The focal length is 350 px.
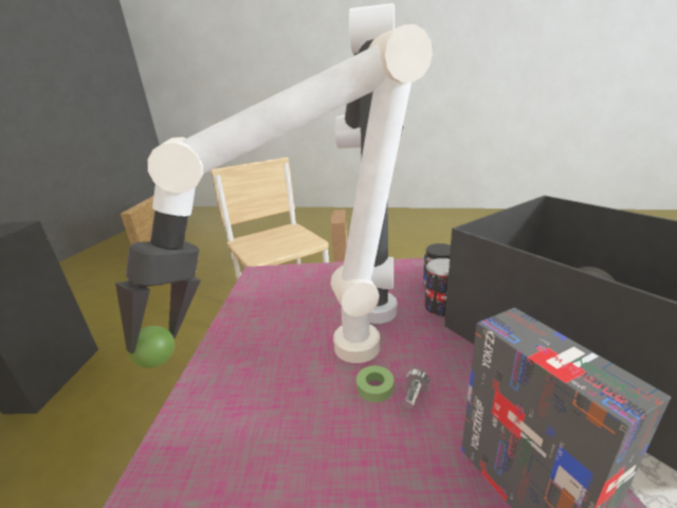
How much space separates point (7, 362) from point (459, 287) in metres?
1.74

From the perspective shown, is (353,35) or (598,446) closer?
(598,446)

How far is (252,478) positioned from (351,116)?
0.65m

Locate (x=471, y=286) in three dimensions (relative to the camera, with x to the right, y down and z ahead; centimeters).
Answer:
(24.3, 5.9, 63.7)

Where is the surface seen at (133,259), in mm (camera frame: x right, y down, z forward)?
(-288, 8, 490)

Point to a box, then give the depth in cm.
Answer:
(554, 417), 32.5 cm

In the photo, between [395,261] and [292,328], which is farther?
[395,261]

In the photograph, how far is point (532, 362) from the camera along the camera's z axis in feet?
1.09

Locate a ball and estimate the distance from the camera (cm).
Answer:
(152,347), 53.9 cm

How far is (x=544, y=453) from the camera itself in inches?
13.66

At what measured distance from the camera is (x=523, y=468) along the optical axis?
379mm

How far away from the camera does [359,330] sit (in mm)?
637

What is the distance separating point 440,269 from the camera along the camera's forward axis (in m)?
0.73

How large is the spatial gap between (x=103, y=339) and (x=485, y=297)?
2.10 m

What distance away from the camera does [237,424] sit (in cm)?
54.5

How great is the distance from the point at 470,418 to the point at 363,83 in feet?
1.53

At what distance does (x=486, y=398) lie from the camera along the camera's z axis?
1.337 ft

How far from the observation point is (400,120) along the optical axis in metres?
0.51

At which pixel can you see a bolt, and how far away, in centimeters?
[416,386], 55.7 centimeters
